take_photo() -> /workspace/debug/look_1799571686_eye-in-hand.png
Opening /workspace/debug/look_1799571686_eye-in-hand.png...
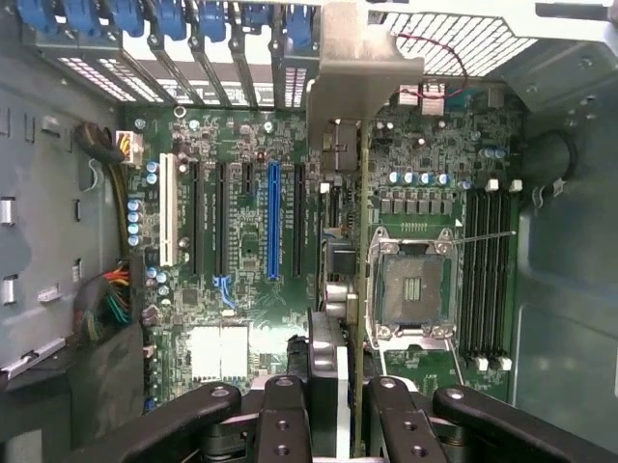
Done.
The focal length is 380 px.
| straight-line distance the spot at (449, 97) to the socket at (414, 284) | 153 mm |
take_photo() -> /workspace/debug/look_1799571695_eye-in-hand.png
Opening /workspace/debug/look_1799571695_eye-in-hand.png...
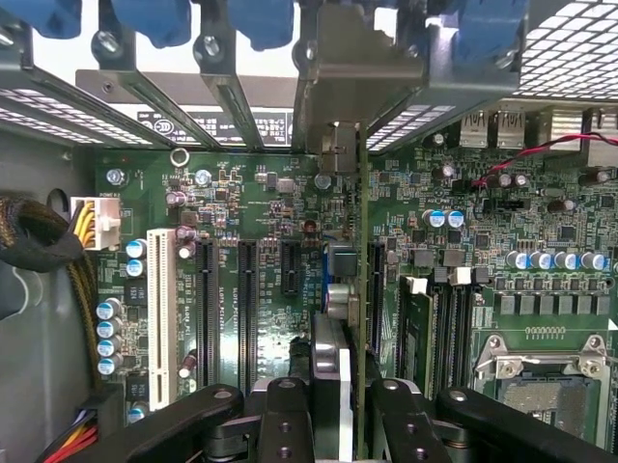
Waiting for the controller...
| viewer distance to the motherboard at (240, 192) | 186 mm |
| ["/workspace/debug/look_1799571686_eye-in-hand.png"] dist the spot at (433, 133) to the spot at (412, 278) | 120 mm |
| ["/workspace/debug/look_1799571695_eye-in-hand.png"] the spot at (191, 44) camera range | 76 mm |
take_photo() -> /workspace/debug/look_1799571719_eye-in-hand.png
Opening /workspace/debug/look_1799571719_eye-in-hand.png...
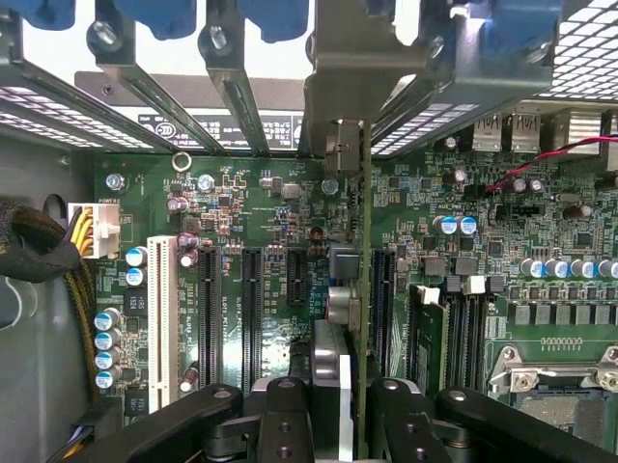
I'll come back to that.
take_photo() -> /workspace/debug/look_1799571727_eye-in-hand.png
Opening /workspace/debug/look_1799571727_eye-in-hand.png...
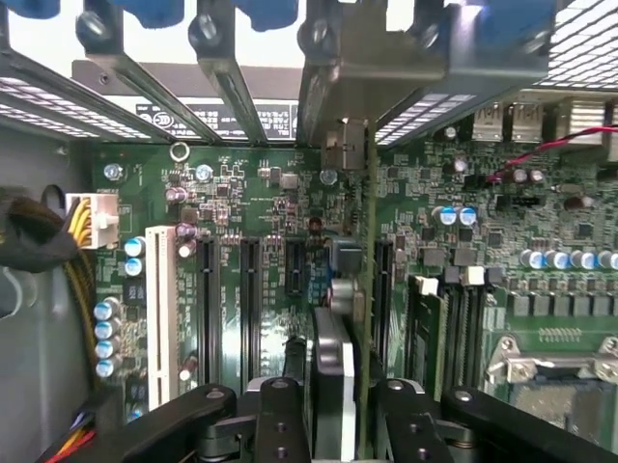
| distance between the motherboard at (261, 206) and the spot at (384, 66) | 116 mm |
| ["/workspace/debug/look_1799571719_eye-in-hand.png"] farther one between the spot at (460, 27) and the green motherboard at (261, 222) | the green motherboard at (261, 222) |
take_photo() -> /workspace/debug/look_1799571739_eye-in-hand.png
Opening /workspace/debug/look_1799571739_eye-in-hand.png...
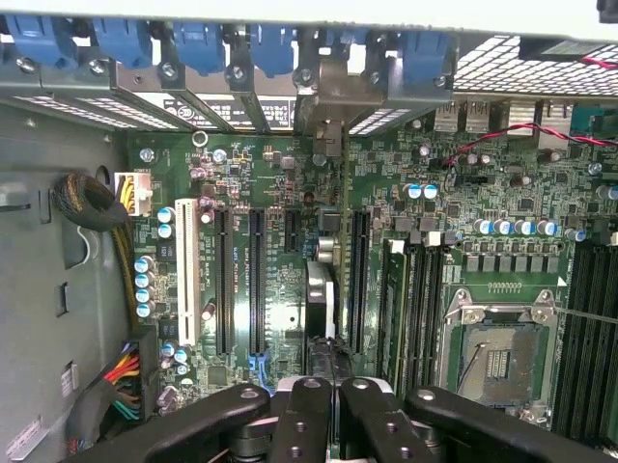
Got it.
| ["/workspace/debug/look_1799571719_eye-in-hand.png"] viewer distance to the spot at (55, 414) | 160 mm |
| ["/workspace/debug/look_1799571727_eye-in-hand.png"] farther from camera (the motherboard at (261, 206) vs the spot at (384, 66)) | the motherboard at (261, 206) |
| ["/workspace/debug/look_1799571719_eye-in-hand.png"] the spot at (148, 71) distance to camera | 75 mm |
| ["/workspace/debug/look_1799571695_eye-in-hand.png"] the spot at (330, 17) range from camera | 75 mm |
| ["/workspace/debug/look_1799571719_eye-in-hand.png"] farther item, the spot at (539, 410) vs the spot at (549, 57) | the spot at (539, 410) |
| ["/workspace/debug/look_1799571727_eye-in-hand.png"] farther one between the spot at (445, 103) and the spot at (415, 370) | the spot at (415, 370) |
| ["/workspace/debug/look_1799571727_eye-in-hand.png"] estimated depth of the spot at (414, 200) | 183 mm |
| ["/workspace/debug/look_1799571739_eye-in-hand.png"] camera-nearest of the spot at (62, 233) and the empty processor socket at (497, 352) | the spot at (62, 233) |
